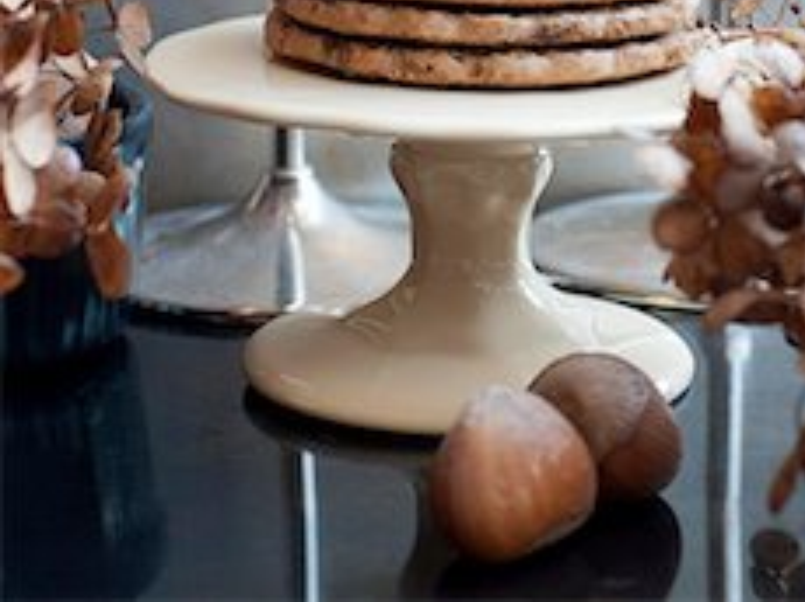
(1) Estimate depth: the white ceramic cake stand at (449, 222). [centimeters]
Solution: That's 59.7 centimeters.
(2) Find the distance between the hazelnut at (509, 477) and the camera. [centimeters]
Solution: Maybe 52.9 centimeters.
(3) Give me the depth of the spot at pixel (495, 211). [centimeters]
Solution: It's about 59.6 centimeters away.
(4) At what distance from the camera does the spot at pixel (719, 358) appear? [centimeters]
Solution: Its depth is about 62.4 centimeters.
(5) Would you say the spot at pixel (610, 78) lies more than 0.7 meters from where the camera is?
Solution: no
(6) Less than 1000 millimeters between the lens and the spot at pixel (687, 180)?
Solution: yes
